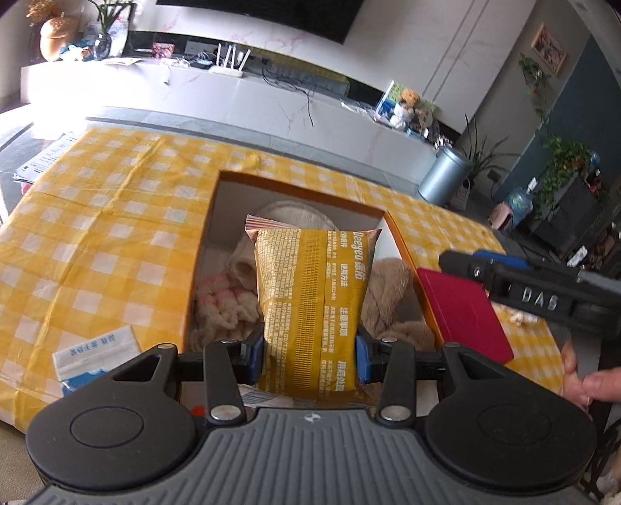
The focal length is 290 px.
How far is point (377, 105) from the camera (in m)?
1.747
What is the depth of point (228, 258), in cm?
34.6
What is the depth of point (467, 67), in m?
1.473
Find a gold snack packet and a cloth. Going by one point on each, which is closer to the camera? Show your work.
Gold snack packet: pixel (311, 274), depth ≈ 13.5 cm
Cloth: pixel (100, 244), depth ≈ 28.4 cm
Compare the depths: 13.5 < 28.4
Answer: gold snack packet
